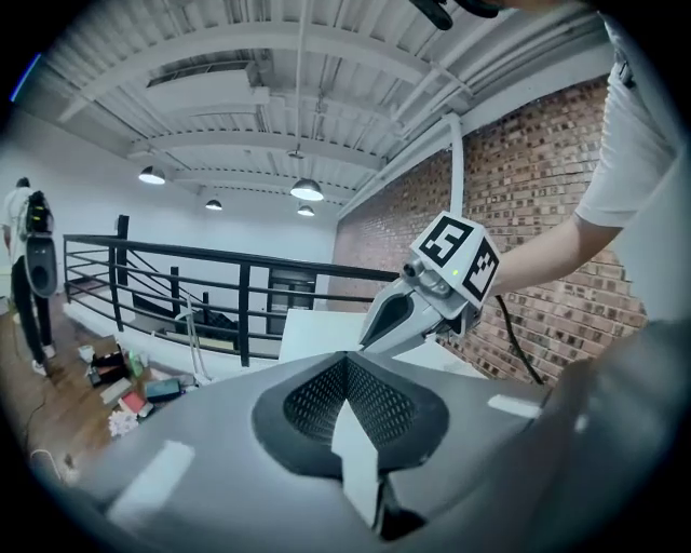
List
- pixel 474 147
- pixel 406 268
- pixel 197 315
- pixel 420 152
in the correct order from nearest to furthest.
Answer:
pixel 406 268
pixel 474 147
pixel 420 152
pixel 197 315

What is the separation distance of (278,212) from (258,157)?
7.480 feet

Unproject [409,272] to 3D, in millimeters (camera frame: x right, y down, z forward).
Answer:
(78, -1, 190)

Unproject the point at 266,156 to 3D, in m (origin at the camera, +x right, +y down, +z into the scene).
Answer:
(-1.784, -2.660, 3.003)

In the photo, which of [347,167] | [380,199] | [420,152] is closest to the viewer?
[420,152]

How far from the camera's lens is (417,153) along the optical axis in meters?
1.80

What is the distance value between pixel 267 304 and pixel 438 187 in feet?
22.02

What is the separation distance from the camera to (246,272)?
101.1 centimetres

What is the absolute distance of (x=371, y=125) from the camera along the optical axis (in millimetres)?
1902

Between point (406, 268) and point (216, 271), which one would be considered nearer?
point (406, 268)

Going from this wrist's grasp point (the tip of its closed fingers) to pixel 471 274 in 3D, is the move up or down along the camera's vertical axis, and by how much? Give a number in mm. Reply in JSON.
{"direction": "up", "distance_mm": 52}

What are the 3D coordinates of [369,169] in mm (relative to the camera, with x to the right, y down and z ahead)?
(462, -1958, 2727)

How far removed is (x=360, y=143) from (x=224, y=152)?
121.67 inches

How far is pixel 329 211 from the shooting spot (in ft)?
18.74

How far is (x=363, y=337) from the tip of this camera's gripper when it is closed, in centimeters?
9.8

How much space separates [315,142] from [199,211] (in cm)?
506.7

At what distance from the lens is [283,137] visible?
2247 millimetres

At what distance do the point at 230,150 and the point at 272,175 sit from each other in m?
1.43

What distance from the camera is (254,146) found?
2.14 meters

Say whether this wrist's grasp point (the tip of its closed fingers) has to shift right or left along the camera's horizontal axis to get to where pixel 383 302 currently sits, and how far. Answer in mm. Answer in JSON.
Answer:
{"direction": "right", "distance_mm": 43}

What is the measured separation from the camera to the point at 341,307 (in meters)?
4.45

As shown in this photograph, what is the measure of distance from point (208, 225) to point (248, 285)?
18.610 feet

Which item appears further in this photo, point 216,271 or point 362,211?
point 216,271

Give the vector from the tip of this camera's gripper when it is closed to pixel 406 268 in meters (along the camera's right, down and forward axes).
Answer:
(0.069, -0.060, 0.086)

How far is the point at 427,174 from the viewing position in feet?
5.42

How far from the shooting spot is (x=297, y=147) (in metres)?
2.04
